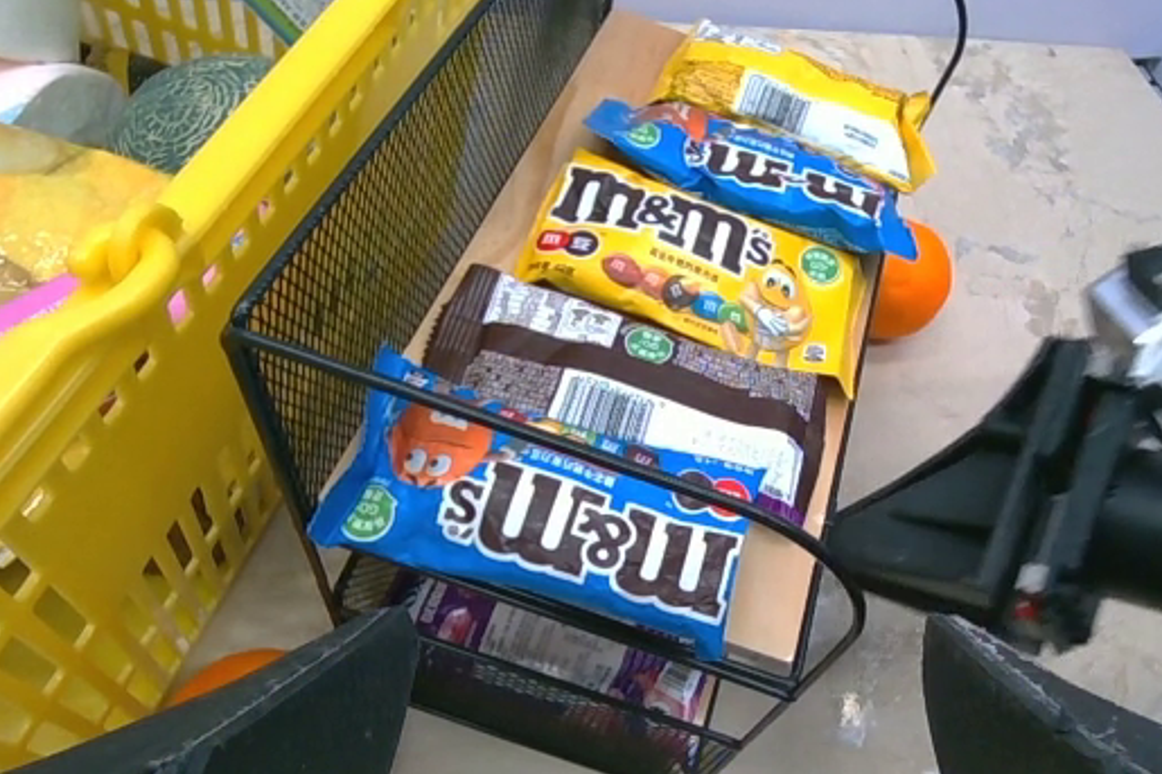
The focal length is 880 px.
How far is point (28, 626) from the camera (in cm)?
22.8
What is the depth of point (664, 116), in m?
0.346
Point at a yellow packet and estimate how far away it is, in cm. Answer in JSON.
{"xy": [621, 242], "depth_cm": 30.9}
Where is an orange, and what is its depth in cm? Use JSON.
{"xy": [912, 294], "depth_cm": 52.5}
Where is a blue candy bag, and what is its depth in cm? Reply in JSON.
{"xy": [752, 170], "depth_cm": 34.2}
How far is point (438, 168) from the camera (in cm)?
26.8
